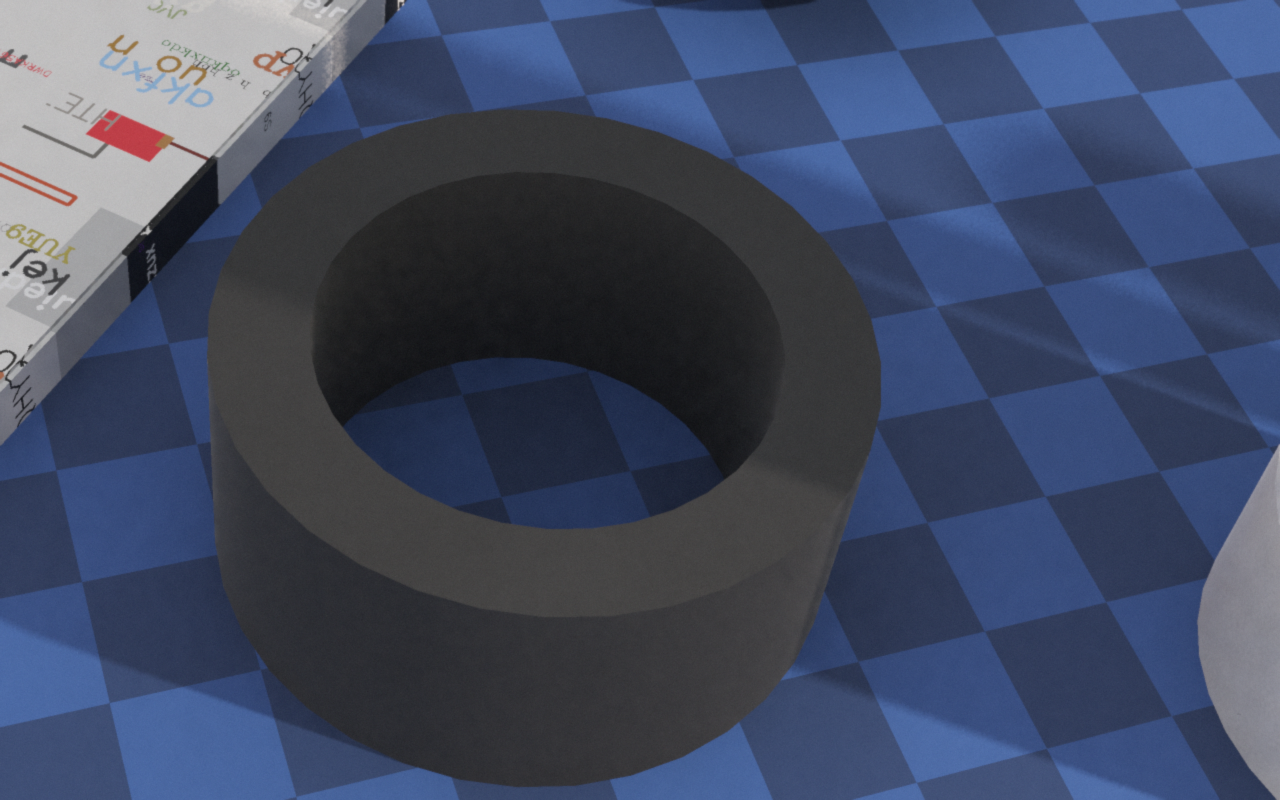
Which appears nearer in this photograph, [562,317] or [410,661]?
[410,661]

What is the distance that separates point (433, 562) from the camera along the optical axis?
12.21 inches

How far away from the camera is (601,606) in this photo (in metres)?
0.309

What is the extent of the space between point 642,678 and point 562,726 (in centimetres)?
1.6

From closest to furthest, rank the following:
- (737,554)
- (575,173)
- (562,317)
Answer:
(737,554) → (575,173) → (562,317)

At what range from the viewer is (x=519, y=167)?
36.6cm

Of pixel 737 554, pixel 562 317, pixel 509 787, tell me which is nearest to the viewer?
pixel 737 554

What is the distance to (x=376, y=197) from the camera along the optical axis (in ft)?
1.170

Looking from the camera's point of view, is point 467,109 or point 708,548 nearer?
point 708,548

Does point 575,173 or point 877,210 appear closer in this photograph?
point 575,173

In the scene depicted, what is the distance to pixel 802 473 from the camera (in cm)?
33.0

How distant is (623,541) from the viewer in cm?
31.7

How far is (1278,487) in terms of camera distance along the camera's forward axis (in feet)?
1.145

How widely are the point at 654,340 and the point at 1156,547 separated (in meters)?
0.099

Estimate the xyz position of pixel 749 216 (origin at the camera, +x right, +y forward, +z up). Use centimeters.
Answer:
(1.9, 36.5, 3.1)

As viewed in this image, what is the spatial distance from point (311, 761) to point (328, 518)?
0.050 m

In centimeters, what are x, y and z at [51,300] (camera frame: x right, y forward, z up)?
(-10.4, 37.9, 1.8)

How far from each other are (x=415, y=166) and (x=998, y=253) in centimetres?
13.4

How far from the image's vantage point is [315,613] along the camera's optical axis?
32.5cm

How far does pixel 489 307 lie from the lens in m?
0.390

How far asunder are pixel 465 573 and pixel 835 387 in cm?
7.1

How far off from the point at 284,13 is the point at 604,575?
17.5cm

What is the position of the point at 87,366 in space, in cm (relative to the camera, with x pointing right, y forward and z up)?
(-10.0, 38.7, 0.6)
